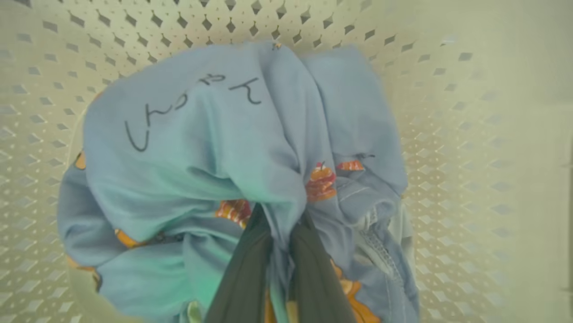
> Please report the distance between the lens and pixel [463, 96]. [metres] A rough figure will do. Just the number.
0.10
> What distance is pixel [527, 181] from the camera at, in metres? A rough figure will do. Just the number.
0.09
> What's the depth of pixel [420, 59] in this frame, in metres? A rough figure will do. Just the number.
0.10
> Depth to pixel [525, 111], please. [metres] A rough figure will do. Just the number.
0.09
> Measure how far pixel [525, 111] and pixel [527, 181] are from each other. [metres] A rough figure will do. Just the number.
0.03
